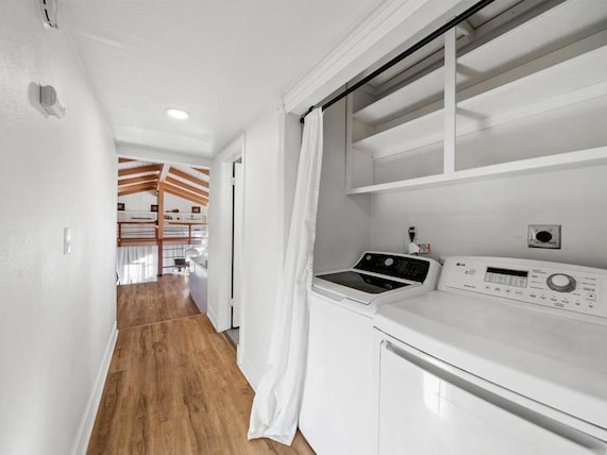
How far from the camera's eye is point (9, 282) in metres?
0.67

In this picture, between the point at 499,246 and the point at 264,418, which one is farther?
the point at 264,418

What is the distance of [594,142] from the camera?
35.8 inches

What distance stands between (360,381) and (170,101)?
211 centimetres

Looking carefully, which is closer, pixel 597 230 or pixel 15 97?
pixel 15 97

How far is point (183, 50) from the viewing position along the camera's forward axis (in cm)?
124

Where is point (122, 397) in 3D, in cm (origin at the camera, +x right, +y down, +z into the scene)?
(-132, 125, 186)

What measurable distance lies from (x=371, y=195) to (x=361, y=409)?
1.32 m

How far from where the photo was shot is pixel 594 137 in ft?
2.99

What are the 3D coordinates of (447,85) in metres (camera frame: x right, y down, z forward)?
(0.63, -0.62, 1.04)

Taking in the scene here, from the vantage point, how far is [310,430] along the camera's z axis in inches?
55.2

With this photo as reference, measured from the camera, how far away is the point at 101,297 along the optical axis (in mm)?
2073

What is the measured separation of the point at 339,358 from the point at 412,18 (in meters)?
1.44

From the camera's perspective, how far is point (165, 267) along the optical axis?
24.6ft

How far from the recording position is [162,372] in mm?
2156

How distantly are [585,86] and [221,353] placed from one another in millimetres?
3074

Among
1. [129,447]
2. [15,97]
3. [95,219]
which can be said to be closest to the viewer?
[15,97]

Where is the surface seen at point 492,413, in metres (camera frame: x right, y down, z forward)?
(0.49, 0.48, 0.61)

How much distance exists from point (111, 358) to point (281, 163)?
241cm

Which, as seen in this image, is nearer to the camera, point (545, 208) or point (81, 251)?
point (545, 208)

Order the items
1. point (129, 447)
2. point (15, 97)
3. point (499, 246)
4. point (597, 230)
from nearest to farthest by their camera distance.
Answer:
1. point (15, 97)
2. point (597, 230)
3. point (499, 246)
4. point (129, 447)

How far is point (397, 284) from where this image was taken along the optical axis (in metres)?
1.30

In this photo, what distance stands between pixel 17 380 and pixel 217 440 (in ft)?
3.91
